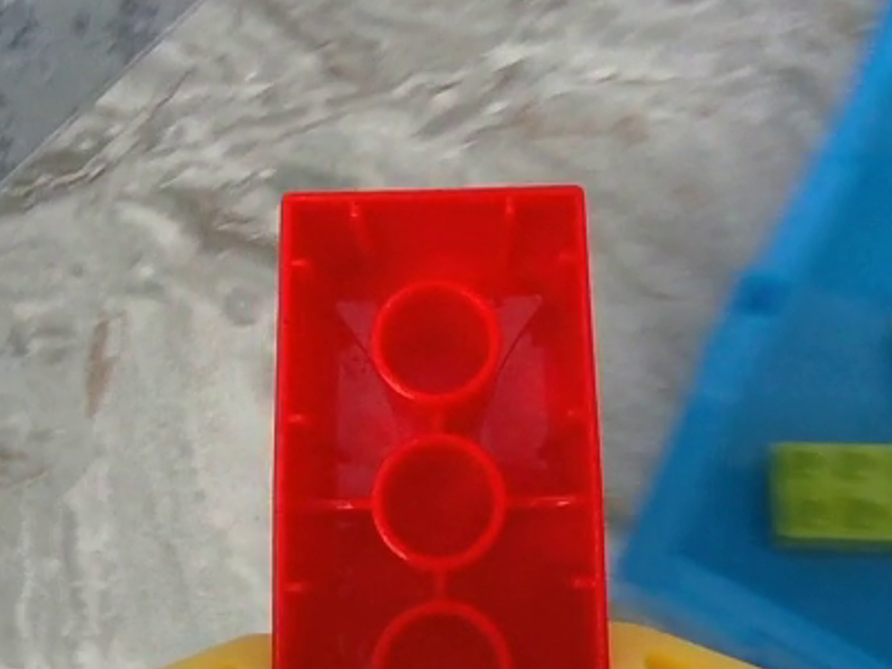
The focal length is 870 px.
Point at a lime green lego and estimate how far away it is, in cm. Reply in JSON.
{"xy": [839, 493], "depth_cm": 27.5}
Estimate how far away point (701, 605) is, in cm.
23.6
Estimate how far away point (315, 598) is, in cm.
8.0
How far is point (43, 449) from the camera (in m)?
0.35
